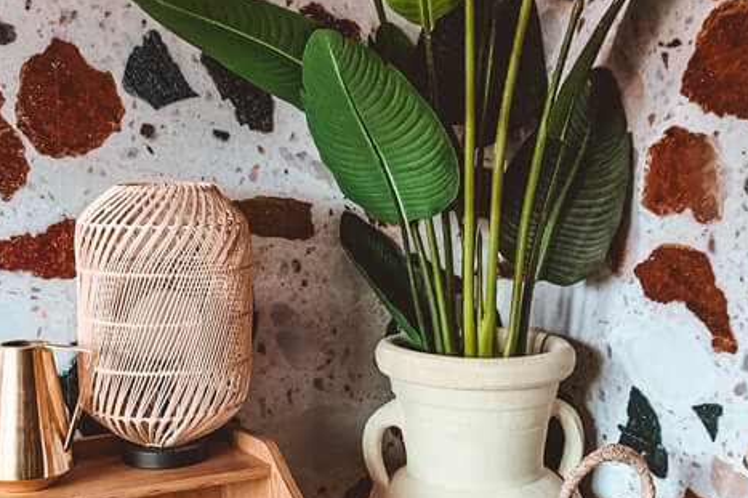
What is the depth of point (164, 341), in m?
1.44
